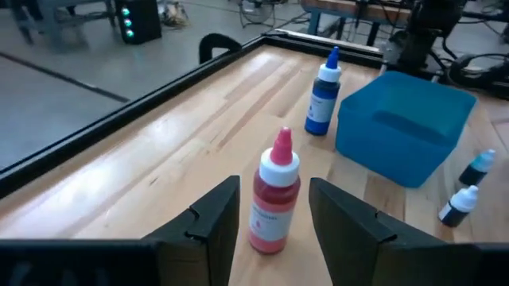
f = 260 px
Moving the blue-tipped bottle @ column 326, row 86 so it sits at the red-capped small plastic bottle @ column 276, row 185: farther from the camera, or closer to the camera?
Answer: Closer
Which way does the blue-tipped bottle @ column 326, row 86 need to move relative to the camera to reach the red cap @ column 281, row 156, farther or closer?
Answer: Closer
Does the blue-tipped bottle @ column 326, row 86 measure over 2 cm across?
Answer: Yes
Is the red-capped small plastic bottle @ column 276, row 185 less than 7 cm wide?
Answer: Yes
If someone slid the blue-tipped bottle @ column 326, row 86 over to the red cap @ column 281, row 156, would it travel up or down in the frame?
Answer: Down
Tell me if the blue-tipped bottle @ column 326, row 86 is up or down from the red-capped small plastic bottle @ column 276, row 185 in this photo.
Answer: Up
